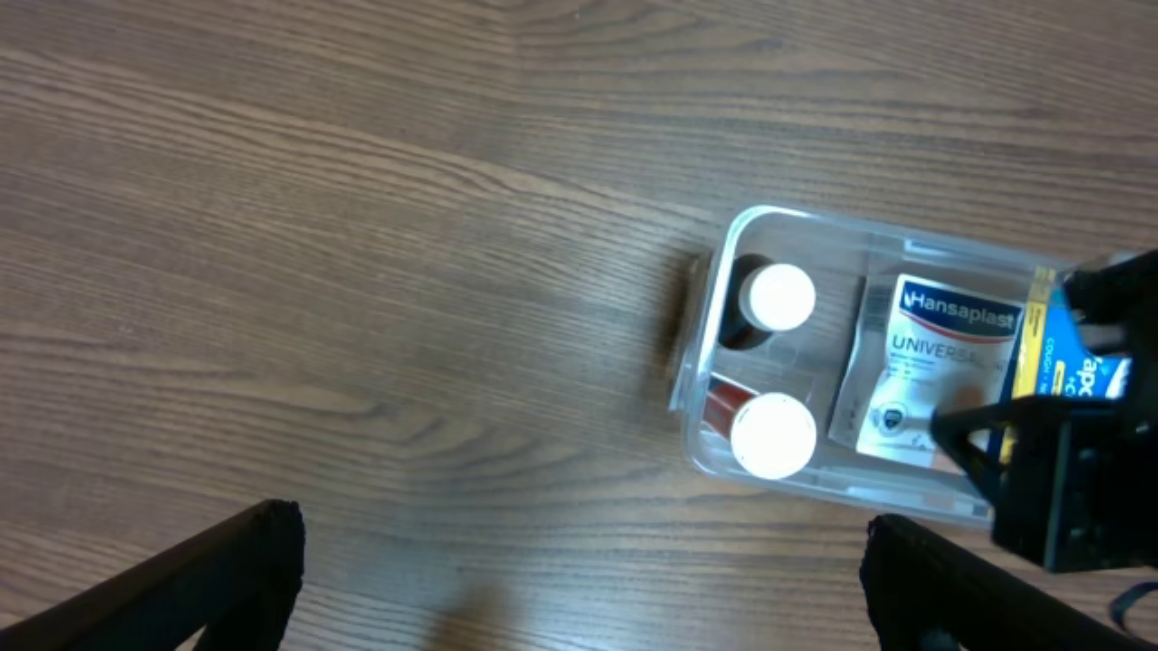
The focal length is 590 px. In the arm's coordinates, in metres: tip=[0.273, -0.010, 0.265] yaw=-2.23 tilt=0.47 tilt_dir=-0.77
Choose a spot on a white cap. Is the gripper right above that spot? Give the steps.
White cap: at (773, 425)
Spot straight below the gripper: (554, 383)
Error right in the image ≈ 0.084 m
Error up in the image ≈ -0.003 m
Image right, in the arm's axes = (cos(yaw), sin(yaw)) = (cos(-2.23), sin(-2.23)) = (-0.612, -0.790)
Image up, in the arm's axes = (-sin(yaw), cos(yaw)) = (0.790, -0.612)
Move = error right * image right + error up * image up = 0.084 * (-0.612, -0.790) + (-0.003) * (0.790, -0.612) = (-0.054, -0.065) m
Goal = tip + move = (0.273, -0.010) + (-0.054, -0.065) = (0.219, -0.075) m
Distance to move = sqrt((-0.054)^2 + (-0.065)^2) = 0.085 m
Lined up (within 0.02 m)? 0.085 >= 0.02, so no
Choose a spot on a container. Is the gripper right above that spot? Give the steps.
Container: at (845, 250)
Spot straight below the gripper: (554, 383)
Error right in the image ≈ 0.149 m
Error up in the image ≈ 0.077 m
Image right, in the arm's axes = (cos(yaw), sin(yaw)) = (cos(-2.23), sin(-2.23)) = (-0.612, -0.790)
Image up, in the arm's axes = (-sin(yaw), cos(yaw)) = (0.790, -0.612)
Move = error right * image right + error up * image up = 0.149 * (-0.612, -0.790) + 0.077 * (0.790, -0.612) = (-0.030, -0.165) m
Goal = tip + move = (0.273, -0.010) + (-0.030, -0.165) = (0.243, -0.175) m
Distance to move = sqrt((-0.030)^2 + (-0.165)^2) = 0.168 m
Lined up (within 0.02 m)? 0.168 >= 0.02, so no
